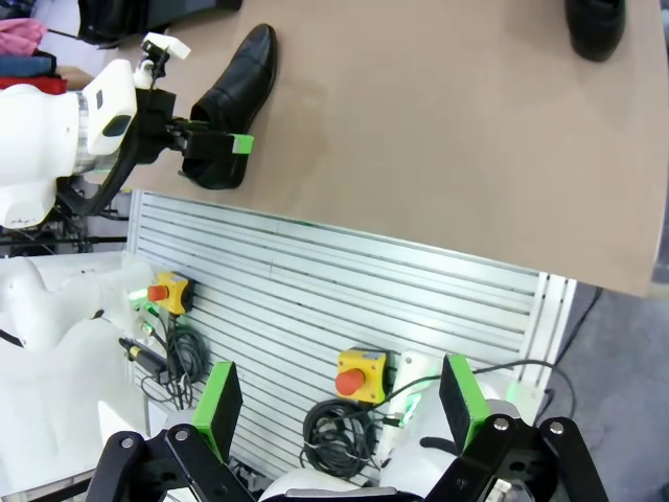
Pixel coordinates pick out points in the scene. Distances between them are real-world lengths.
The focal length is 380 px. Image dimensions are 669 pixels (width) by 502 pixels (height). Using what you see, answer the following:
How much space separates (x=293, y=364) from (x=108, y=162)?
52.2 cm

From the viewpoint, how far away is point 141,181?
71.3cm

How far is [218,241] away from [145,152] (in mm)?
451

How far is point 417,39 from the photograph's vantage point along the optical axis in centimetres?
43.2

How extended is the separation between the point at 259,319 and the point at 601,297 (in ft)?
3.549

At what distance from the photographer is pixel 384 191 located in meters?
0.472

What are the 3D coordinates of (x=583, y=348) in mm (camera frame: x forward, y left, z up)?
(1077, -843, -306)

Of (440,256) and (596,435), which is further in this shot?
(596,435)

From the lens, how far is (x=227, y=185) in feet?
1.819

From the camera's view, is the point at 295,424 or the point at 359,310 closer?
the point at 359,310

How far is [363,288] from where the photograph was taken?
25.42 inches

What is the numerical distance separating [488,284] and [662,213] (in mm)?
285

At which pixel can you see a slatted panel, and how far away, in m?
(345,283), 0.661 m

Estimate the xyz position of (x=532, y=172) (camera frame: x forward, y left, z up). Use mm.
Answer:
(386, -224, 99)

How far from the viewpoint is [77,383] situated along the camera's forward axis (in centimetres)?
114.1

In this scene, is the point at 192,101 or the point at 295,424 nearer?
the point at 192,101

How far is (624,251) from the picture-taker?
0.341 meters

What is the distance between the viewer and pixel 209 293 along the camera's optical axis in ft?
2.709
